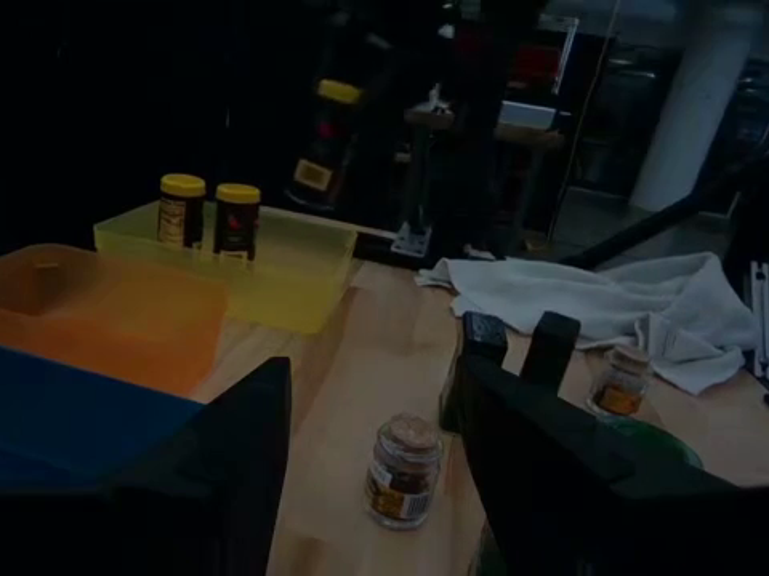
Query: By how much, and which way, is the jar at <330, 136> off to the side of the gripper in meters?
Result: Relative to the jaws, the side-to-side position of the jar at <330, 136> is 0.012 m left.
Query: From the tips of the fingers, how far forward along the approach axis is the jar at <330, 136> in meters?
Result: The remaining forward travel before the fingers are even with the jar at <330, 136> is 0.381 m.
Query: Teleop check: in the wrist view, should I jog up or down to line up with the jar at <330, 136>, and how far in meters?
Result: In the gripper's frame, the jar at <330, 136> sits relative to its pointing line, up or down, at 0.029 m up.
